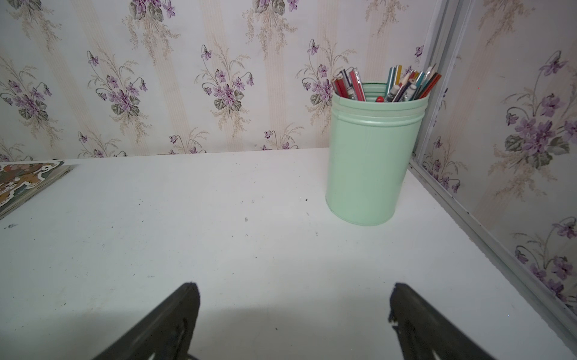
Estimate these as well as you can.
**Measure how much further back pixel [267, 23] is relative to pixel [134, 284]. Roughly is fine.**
17 centimetres

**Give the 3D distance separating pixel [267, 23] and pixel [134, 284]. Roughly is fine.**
44 centimetres

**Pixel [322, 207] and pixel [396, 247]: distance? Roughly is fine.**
11 centimetres

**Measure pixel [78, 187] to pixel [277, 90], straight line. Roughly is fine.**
42 centimetres

